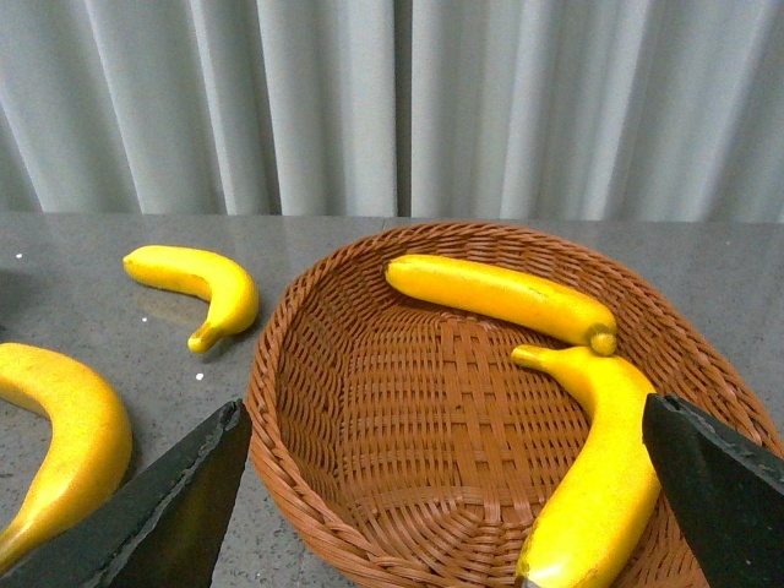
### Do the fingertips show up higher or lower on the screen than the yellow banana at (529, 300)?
Lower

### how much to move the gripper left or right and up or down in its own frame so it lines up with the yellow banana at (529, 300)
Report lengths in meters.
Right 0.092 meters, then down 0.110 meters

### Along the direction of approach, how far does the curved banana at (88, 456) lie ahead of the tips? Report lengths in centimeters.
9.8 centimeters

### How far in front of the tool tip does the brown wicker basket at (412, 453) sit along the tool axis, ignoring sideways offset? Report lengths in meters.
0.121 meters

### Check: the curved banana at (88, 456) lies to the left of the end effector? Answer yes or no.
Yes

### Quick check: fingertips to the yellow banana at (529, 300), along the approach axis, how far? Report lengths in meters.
0.234 meters

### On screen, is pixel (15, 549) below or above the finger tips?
Below

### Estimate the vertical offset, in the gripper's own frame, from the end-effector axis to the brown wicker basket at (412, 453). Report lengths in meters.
Down 0.146 meters

